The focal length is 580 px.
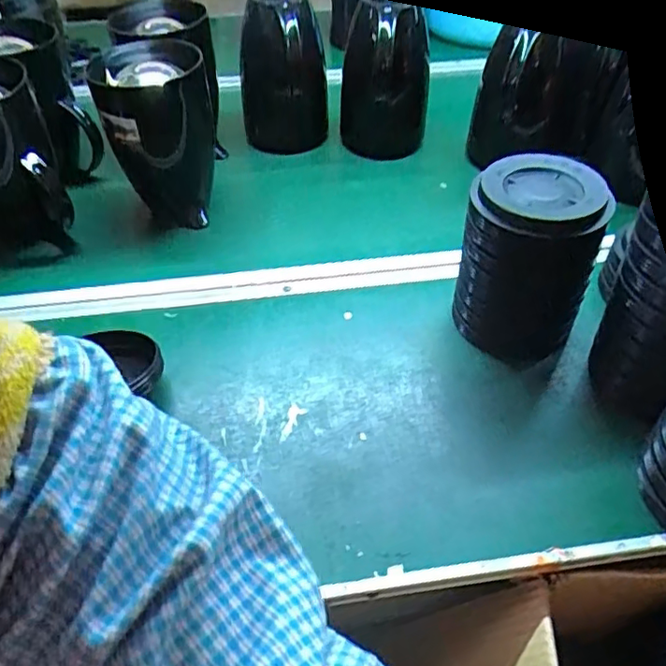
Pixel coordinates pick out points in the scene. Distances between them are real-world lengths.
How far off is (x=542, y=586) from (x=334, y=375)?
25.6 centimetres

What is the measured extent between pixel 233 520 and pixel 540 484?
36.0cm

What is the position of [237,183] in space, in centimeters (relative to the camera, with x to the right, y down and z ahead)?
(-13.2, -20.5, 80.2)

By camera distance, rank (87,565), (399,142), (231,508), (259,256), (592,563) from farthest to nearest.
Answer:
1. (399,142)
2. (259,256)
3. (592,563)
4. (231,508)
5. (87,565)

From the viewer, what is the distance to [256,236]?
0.802 m

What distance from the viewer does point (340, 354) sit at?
60.4 cm

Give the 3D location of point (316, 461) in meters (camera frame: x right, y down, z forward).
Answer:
(-0.014, 0.114, 0.515)

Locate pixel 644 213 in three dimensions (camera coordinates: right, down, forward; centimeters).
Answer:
(26.6, -10.2, 49.9)

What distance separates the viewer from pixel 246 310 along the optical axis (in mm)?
645

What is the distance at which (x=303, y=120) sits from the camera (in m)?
0.946

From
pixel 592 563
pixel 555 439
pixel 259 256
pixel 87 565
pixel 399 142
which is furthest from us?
pixel 399 142

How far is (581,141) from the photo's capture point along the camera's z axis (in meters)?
0.769

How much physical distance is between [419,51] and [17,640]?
0.851 m

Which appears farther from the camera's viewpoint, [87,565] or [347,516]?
[347,516]

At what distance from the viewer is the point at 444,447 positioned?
52.6cm

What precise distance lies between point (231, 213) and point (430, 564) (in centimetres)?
52.2

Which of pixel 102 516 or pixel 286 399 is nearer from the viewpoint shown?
pixel 102 516

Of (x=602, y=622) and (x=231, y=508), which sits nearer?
(x=231, y=508)

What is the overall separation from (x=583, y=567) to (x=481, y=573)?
0.291 feet

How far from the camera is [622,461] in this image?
0.523 m

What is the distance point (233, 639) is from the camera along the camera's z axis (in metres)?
0.206

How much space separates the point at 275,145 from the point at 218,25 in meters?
0.625

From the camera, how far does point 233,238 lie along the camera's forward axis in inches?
30.81
